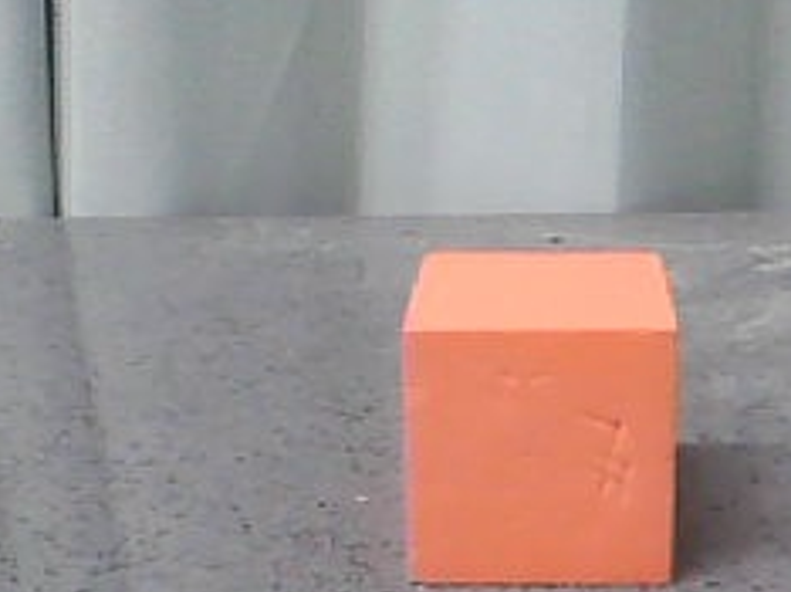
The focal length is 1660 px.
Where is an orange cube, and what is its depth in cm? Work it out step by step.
Position in the image: (539, 353)
Endpoints: (407, 417), (677, 417)
Size in the image = 677 - 407 = 270 px
True size ≈ 5.9 cm
Depth = focal length × true size / size in the image = 1660 × 5.9 / 270 = 36.3 cm
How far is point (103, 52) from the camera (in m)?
0.665
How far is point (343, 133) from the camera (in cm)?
69.3
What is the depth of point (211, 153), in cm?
68.9
